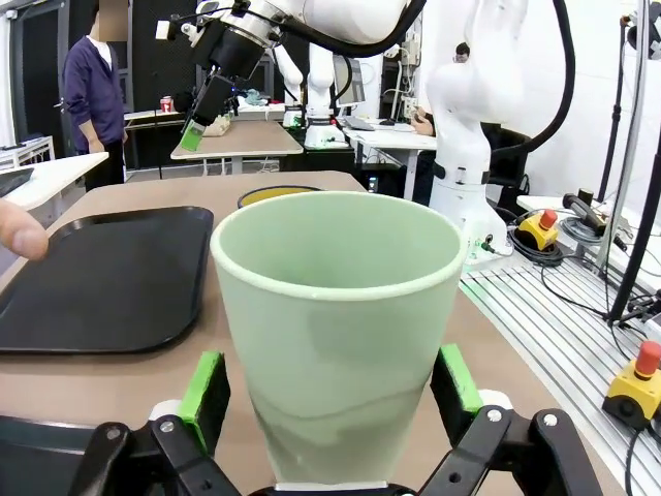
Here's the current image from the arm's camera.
1. Out of point (406,166) and the cup at (336,310), which is closer in?
That would be the cup at (336,310).
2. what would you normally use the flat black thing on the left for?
carrying or serving things, like food
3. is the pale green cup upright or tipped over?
the pale green cup is standing upright.
4. Kindly provide the distance between point (93,49) and the cup at (336,310).
They're about 218.5 cm apart.
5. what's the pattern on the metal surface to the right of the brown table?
long parallel grooves
